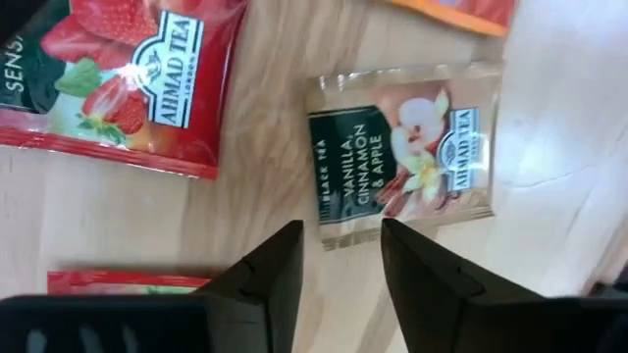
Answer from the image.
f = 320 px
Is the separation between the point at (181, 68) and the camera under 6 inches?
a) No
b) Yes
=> b)
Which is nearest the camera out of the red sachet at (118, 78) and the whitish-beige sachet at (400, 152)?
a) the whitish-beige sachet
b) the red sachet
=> b)
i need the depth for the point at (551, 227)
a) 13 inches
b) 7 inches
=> b)
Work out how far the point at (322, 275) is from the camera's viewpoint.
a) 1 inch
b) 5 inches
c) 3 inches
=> b)
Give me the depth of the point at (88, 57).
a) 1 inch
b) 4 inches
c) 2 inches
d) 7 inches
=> b)
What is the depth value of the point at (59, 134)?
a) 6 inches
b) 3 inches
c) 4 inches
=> c)
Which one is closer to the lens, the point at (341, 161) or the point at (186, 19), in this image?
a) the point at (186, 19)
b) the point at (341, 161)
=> a)
